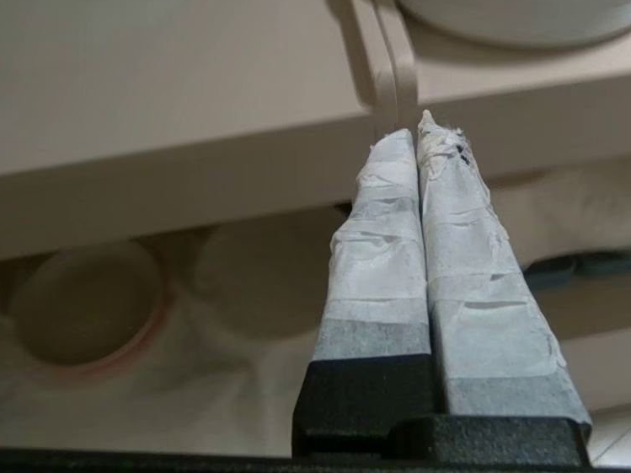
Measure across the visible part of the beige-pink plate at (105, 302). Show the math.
Actual size ≈ 21.0 cm
Edges: (13, 321), (171, 289)
Size in pixels = sqrt((171 - 13)^2 + (321 - 289)^2) = 161 px
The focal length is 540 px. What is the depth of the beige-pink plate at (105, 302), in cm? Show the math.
Depth = focal length * actual size / size in pixels = 540 * 21.0 / 161 = 70.4 cm
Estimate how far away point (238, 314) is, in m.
0.726
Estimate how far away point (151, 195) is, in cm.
39.2
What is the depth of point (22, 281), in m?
0.780
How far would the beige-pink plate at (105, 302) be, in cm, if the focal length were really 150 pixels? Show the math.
Depth = focal length * actual size / size in pixels = 150 * 21.0 / 161 = 19.6 cm
